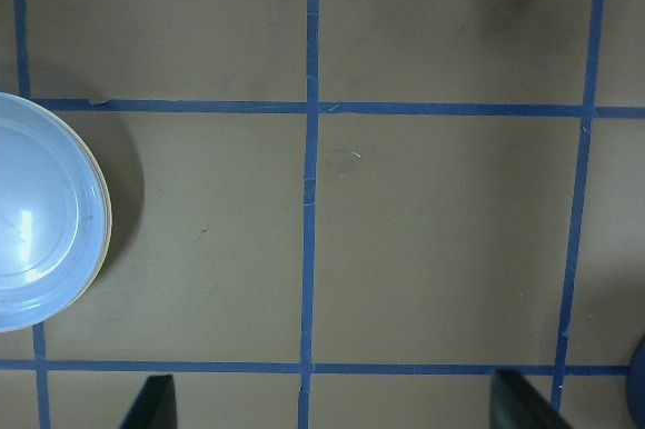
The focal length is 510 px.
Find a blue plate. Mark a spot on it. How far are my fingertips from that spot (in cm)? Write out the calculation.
Where the fingertips would meet: at (330, 387), depth ≈ 16.0 cm
Blue plate: at (23, 206), depth ≈ 44.7 cm
Forward = object depth − fingertip depth = 44.7 − 16.0 = 28.7 cm
Right of the fingertips ≈ -24.7 cm
Down from the fingertips ≈ -5.0 cm
Straight-line distance = √(forward² + right² + down²) = √(28.7² + (-24.7)² + (-5.0)²) = 38.2 cm
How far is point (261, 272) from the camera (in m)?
0.468
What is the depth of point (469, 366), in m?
0.484
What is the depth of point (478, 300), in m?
0.474
